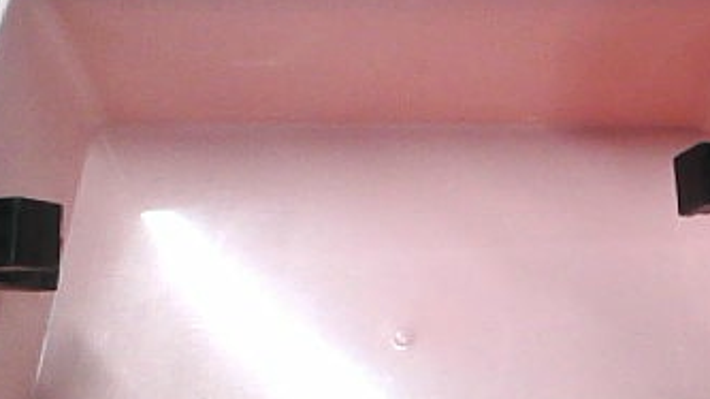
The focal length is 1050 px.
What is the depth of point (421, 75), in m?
0.48
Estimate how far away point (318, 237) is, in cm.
47.1
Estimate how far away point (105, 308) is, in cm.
45.0
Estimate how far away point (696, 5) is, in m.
0.45
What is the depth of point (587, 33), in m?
0.46
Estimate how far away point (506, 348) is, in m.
0.44
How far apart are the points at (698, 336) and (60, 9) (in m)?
0.30
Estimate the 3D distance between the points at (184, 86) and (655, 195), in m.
0.22
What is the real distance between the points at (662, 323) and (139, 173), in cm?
24.6
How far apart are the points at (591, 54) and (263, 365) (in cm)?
19.6
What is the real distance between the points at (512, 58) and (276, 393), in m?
0.18
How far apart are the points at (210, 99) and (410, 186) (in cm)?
10.2
